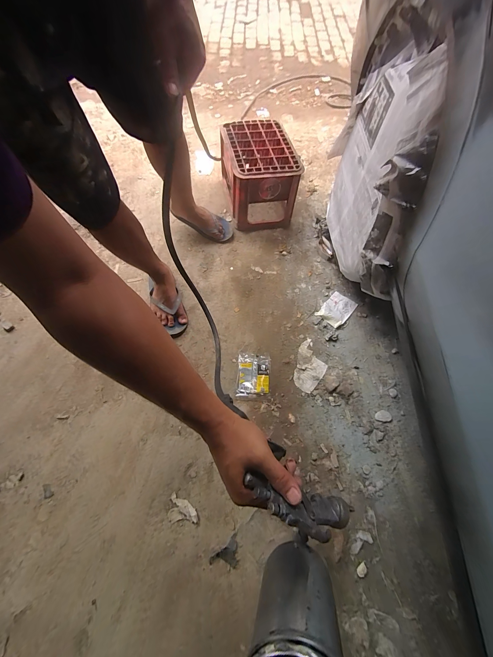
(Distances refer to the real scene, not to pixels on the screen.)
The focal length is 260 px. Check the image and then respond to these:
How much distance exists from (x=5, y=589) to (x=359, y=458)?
0.975m

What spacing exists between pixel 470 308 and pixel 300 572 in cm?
44.5

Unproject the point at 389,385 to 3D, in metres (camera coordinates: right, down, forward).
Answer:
(0.489, 0.195, 0.871)

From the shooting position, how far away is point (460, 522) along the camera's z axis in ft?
1.384

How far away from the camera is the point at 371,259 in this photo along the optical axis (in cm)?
74.5

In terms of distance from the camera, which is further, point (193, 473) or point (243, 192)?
point (243, 192)

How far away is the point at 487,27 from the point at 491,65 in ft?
0.221

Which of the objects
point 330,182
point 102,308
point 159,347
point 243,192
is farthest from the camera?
point 330,182

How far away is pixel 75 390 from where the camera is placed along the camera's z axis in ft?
2.733

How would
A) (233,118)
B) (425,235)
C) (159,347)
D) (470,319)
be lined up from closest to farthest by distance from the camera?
(159,347)
(470,319)
(425,235)
(233,118)

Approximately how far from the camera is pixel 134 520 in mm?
680

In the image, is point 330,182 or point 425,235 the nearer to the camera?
point 425,235

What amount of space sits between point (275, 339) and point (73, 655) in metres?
0.929

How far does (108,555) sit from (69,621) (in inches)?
5.31

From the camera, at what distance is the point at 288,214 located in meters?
1.170

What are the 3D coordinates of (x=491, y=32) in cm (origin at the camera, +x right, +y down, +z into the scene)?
(37.2, -45.0, 38.7)

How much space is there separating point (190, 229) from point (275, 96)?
58.77 inches

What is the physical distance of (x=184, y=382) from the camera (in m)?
0.324

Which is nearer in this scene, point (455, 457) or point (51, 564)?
point (455, 457)

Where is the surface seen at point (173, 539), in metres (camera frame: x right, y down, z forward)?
(-0.188, 0.548, 0.661)

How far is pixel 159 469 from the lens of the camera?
28.48 inches

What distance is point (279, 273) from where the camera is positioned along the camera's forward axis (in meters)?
1.064

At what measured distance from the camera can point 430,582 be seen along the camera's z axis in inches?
25.41
